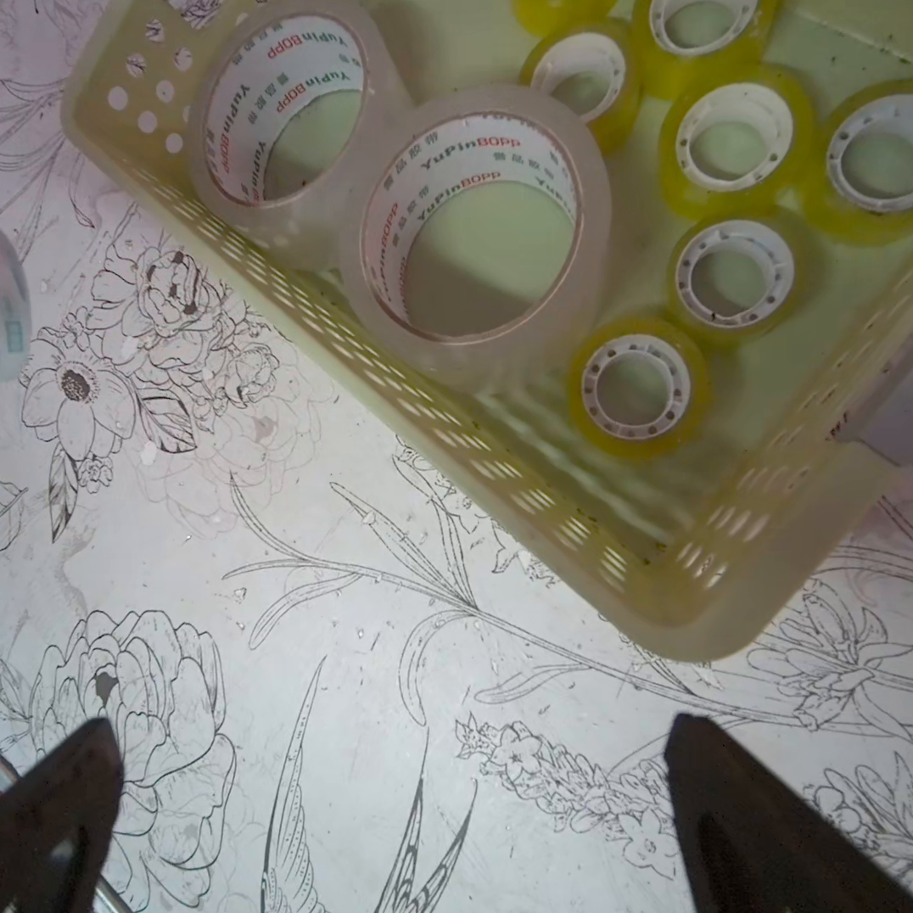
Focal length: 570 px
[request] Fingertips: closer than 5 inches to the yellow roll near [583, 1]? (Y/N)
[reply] N
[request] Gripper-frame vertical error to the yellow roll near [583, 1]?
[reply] up by 5.1 inches
